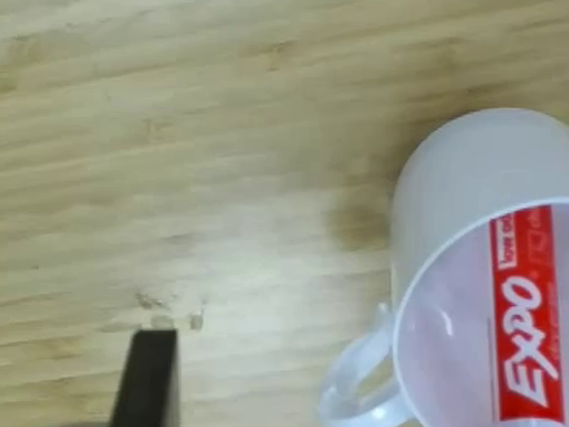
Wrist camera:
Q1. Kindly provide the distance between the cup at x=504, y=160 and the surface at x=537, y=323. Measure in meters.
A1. The cup at x=504, y=160 and the surface at x=537, y=323 sit about 0.041 m from each other.

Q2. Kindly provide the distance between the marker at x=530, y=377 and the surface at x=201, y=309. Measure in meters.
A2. The marker at x=530, y=377 and the surface at x=201, y=309 sit about 0.127 m from each other.

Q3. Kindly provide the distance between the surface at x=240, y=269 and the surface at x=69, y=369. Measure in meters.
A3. The surface at x=240, y=269 and the surface at x=69, y=369 sit about 0.074 m from each other.

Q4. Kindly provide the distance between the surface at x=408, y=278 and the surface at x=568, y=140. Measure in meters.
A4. The surface at x=408, y=278 and the surface at x=568, y=140 sit about 0.071 m from each other.

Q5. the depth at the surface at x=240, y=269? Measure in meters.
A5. The range from the camera to the surface at x=240, y=269 is 0.312 m.

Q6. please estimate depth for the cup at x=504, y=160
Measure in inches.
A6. The range from the camera to the cup at x=504, y=160 is 9.5 in.

